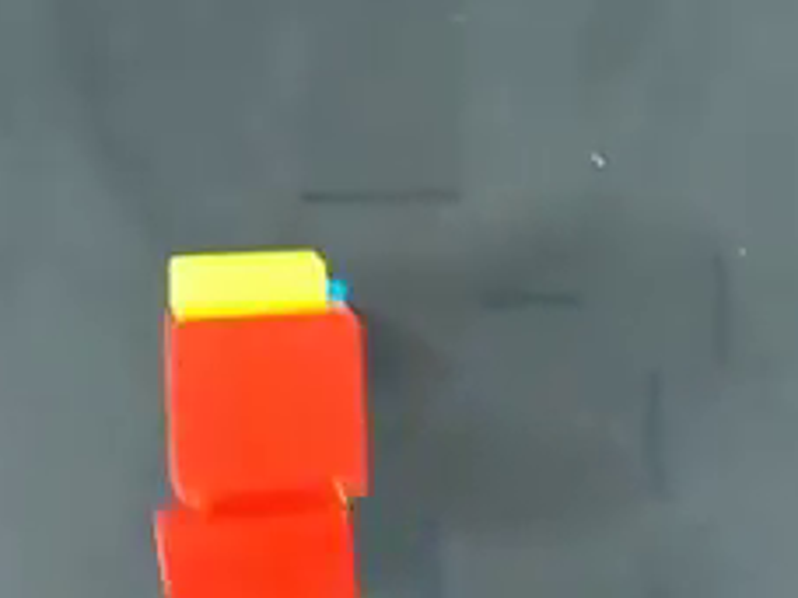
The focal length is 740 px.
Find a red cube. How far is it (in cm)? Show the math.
Position in the image: (257, 578)
Endpoints: (167, 597), (355, 584)
Apparent size = √((355 - 167)² + (597 - 584)²) = 188 px
Actual size ≈ 3.0 cm
Distance = focal length × actual size / apparent size = 740 × 3.0 / 188 = 11.8 cm
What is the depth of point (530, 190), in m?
0.239
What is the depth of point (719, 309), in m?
0.245
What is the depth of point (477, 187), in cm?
23.8
